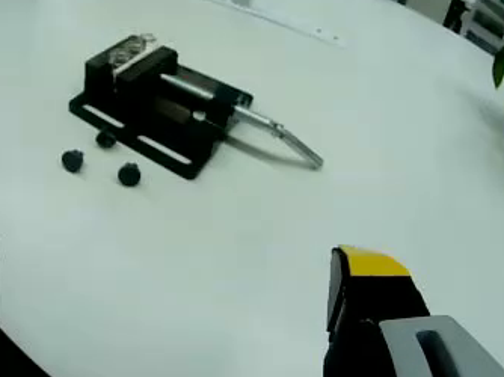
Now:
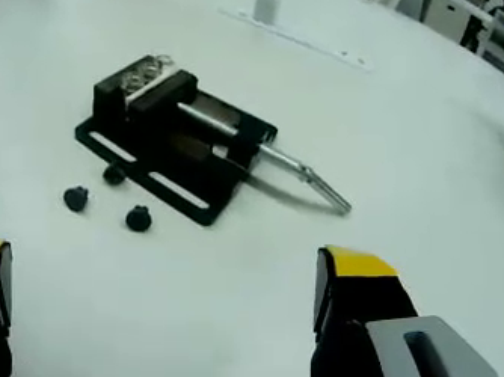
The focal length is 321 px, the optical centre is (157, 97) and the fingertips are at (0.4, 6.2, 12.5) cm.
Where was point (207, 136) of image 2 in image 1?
[187, 102]
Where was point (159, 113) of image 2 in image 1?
[143, 83]
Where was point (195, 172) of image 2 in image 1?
[178, 133]
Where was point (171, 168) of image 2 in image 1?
[156, 131]
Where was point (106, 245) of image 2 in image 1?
[100, 199]
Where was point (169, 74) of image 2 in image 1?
[152, 50]
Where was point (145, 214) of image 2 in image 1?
[135, 170]
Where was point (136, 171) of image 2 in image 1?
[125, 135]
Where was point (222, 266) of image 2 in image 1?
[206, 216]
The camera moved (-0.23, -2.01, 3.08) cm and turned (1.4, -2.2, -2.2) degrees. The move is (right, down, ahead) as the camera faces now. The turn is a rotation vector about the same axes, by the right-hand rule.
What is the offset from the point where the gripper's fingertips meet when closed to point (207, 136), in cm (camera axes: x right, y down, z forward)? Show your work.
Same point in image 1: (187, 102)
Lens distortion: small
With the camera's turn undone = (187, 102) rotated by (-1.4, 2.2, 2.2) degrees = (199, 111)
Disparity in y = 111 - 136 = -25 px
Pixels from centre = 111 - 97 = 14 px
Depth = (focal length × move down - pixels from centre × move ahead) / disparity = (321 × (-2.01) - 14 × 3.08) / (-25) = (-645.21 - 43.12) / (-25) = -688.33 / (-25) = 27.5 cm
Right of the camera = (x - centre x) × depth / focal length = (207 - 157) × 27.5 / 321 = 4.3 cm
Down from the camera = (y - centre y) × depth / focal length = (136 - 97) × 27.5 / 321 = 3.3 cm
Offset = (right, down, depth) - fingertips = (4.3, 3.3, 27.5) - (0.4, 6.2, 12.5) = (3.9, -2.9, 15.0) cm
Between the fingers? no
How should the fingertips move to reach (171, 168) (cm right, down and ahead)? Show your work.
Same point in image 1: (156, 131)
Lens distortion: small
With the camera's turn undone = (156, 131) rotated by (-1.4, 2.2, 2.2) degrees = (167, 139)
Disparity in y = 139 - 168 = -29 px
Pixels from centre = 139 - 97 = 42 px
Depth = (focal length × move down - pixels from centre × move ahead) / disparity = (321 × (-2.01) - 42 × 3.08) / (-29) = (-645.21 - 129.36) / (-29) = -774.57 / (-29) = 26.7 cm
Right of the camera = (x - centre x) × depth / focal length = (171 - 157) × 26.7 / 321 = 1.2 cm
Down from the camera = (y - centre y) × depth / focal length = (168 - 97) × 26.7 / 321 = 5.9 cm
Offset = (right, down, depth) - fingertips = (1.2, 5.9, 26.7) - (0.4, 6.2, 12.5) = (0.8, -0.3, 14.2) cm
Between the fingers? no
